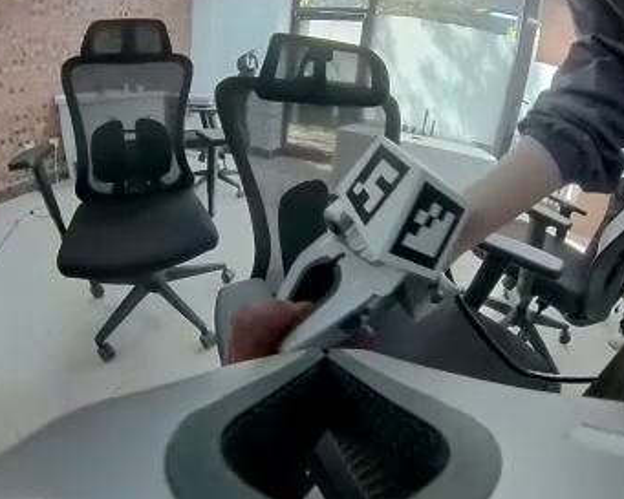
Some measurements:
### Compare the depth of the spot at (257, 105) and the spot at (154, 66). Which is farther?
spot at (154, 66)

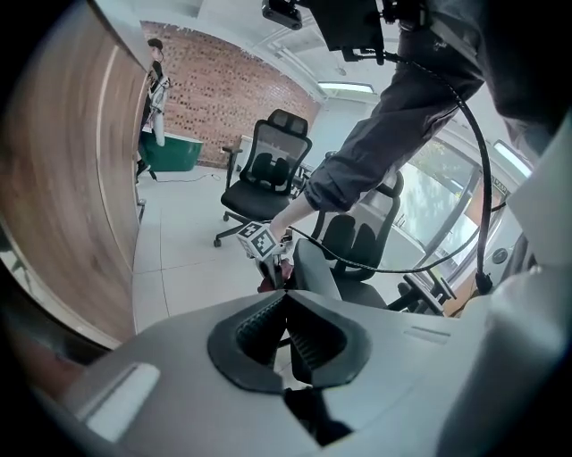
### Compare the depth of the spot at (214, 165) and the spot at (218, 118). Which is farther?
spot at (214, 165)

